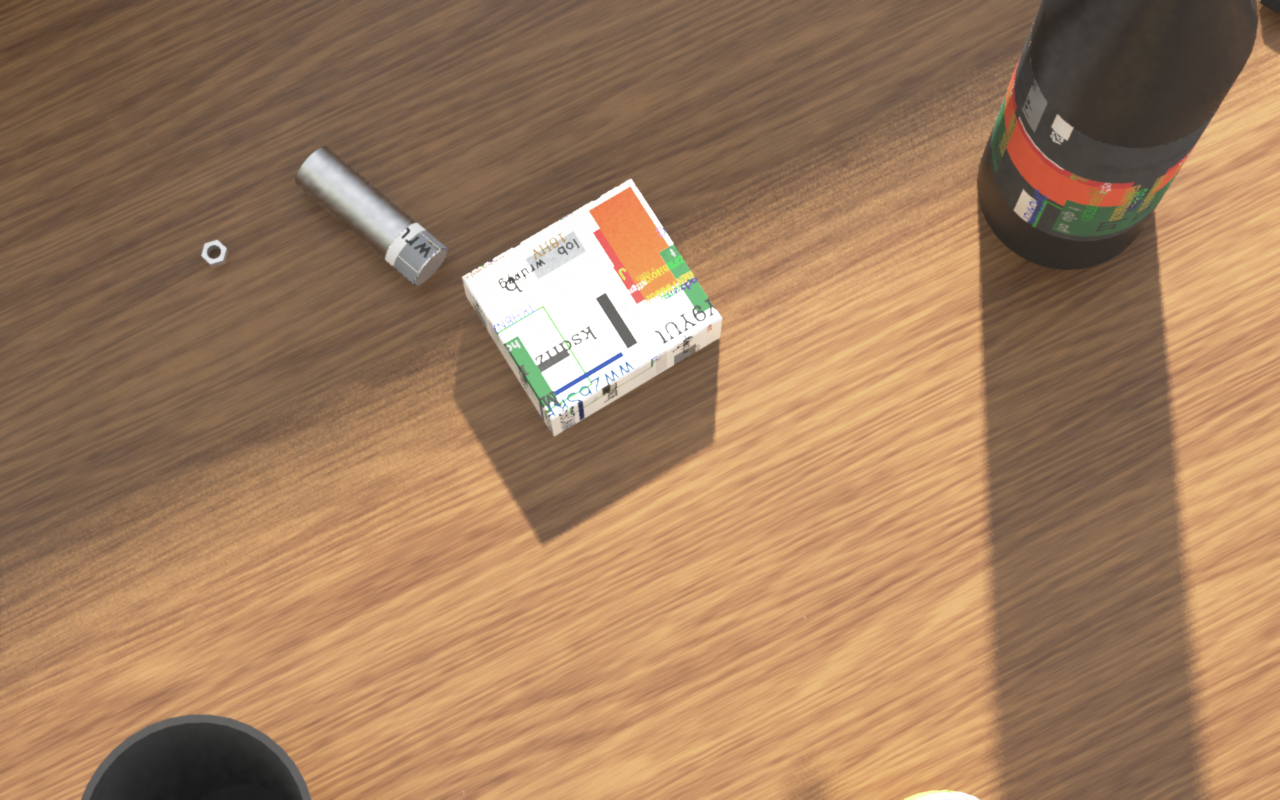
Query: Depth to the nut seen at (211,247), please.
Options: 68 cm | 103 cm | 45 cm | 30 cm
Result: 103 cm
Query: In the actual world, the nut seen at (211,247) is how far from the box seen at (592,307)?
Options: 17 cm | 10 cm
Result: 17 cm
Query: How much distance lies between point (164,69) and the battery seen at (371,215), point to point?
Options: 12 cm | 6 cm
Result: 12 cm
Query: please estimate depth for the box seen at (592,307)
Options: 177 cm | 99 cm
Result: 99 cm
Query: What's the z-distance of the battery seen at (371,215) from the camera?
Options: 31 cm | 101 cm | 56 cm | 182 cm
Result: 101 cm
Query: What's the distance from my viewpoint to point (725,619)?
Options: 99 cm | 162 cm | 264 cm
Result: 99 cm
